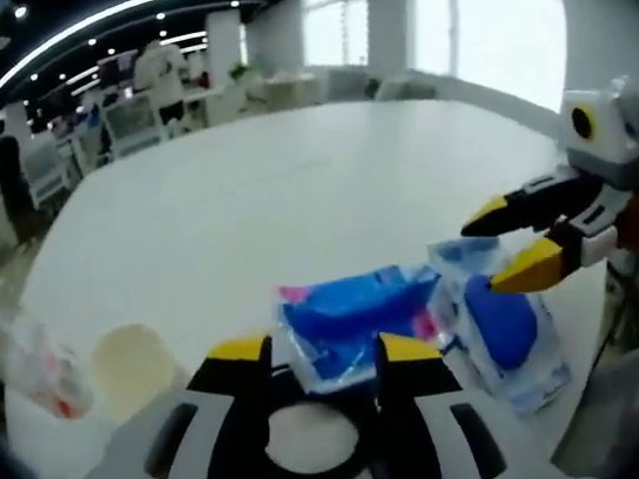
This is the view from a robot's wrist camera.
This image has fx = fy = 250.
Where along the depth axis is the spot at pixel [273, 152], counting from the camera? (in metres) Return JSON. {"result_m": 0.56}
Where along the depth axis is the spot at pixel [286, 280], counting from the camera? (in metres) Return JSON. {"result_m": 0.26}
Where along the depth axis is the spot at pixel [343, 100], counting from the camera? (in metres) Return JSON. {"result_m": 2.20}
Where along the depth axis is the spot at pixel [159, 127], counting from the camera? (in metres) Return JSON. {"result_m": 1.40}
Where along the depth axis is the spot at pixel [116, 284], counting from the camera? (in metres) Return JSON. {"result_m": 0.25}
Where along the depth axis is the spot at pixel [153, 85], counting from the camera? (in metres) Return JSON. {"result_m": 1.61}
